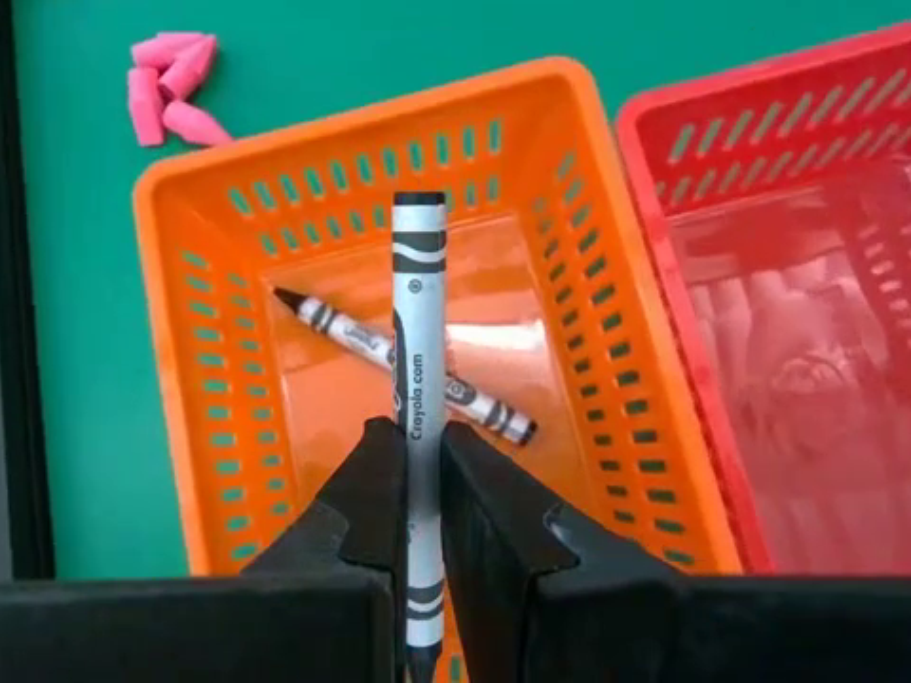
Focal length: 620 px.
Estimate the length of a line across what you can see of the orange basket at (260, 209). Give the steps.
Actual size ≈ 11.5 cm
Edges: (171, 440), (662, 308)
Size in pixels = √((662 − 171)² + (440 − 308)²) = 508 px
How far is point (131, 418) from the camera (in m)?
0.207
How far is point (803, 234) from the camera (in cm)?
18.4
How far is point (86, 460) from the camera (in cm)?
20.8
